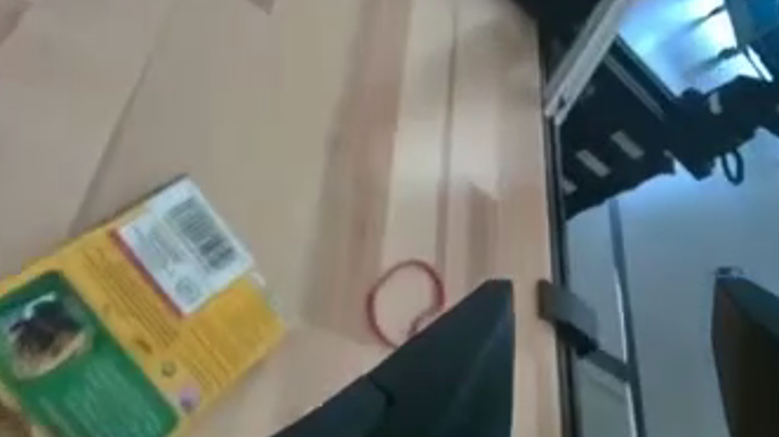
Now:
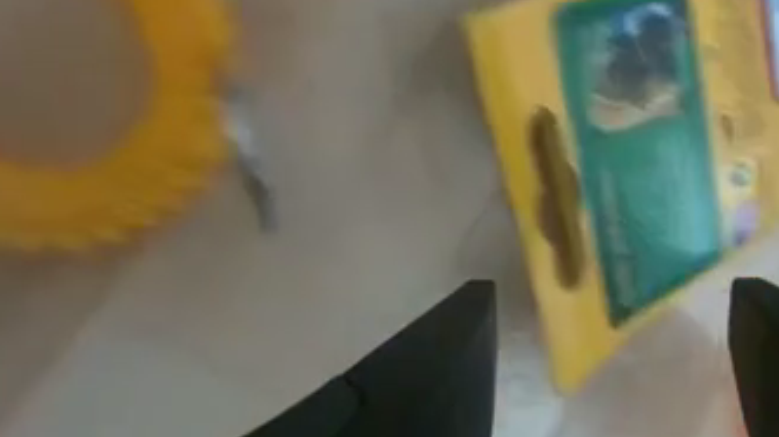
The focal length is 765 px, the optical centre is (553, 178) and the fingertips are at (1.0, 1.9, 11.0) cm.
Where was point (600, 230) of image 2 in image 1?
[56, 434]
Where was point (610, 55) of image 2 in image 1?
[16, 334]
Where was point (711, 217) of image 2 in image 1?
[154, 399]
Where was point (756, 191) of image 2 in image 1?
[187, 373]
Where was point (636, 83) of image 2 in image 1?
[48, 343]
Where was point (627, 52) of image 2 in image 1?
[30, 328]
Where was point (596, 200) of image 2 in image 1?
[43, 418]
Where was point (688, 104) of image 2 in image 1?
[99, 342]
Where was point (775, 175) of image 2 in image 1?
[201, 359]
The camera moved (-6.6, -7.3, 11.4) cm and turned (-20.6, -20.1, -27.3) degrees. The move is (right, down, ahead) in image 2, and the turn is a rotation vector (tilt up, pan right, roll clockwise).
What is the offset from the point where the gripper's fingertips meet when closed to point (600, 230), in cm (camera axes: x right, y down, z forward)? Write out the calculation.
In image 1: (56, 434)
Lens distortion: small
With the camera's turn undone = (56, 434) rotated by (20.6, 20.1, 27.3) degrees = (383, -17)
Disparity in y = -17 − 230 = -247 px
Pixels from centre = -17 − 178 = -195 px
Depth = (focal length × move down − pixels from centre × move ahead) ÷ disparity = (765 × (-7.3) − (-195) × 11.4) ÷ (-247) = (-5584.5 − (-2223)) ÷ (-247) = -3361.5 ÷ (-247) = 13.6 cm
Right of the camera = (x − centre x) × depth ÷ focal length = (600 − 553) × 13.6 ÷ 765 = 0.8 cm
Down from the camera = (y − centre y) × depth ÷ focal length = (230 − 178) × 13.6 ÷ 765 = 0.9 cm
From the fingertips = (right, down, depth) − fingertips = (0.8, 0.9, 13.6) − (1.0, 1.9, 11.0) = (-0.2, -1.0, 2.6) cm
Between the fingers? no
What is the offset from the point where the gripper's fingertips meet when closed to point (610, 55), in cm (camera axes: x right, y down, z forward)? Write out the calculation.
In image 1: (16, 334)
Lens distortion: small
With the camera's turn undone = (16, 334) rotated by (20.6, 20.1, 27.3) degrees = (380, -115)
Disparity in x = 380 − 610 = -230 px
Pixels from centre = 380 − 553 = -173 px
Depth = (focal length × move right − pixels from centre × move ahead) ÷ disparity = (765 × (-6.6) − (-173) × 11.4) ÷ (-230) = (-5049 − (-1972.2)) ÷ (-230) = -3076.8 ÷ (-230) = 13.4 cm
Right of the camera = (x − centre x) × depth ÷ focal length = (610 − 553) × 13.4 ÷ 765 = 1.0 cm
Down from the camera = (y − centre y) × depth ÷ focal length = (55 − 178) × 13.4 ÷ 765 = -2.2 cm
From the fingertips = (right, down, depth) − fingertips = (1.0, -2.2, 13.4) − (1.0, 1.9, 11.0) = (0.0, -4.1, 2.4) cm
Between the fingers? no
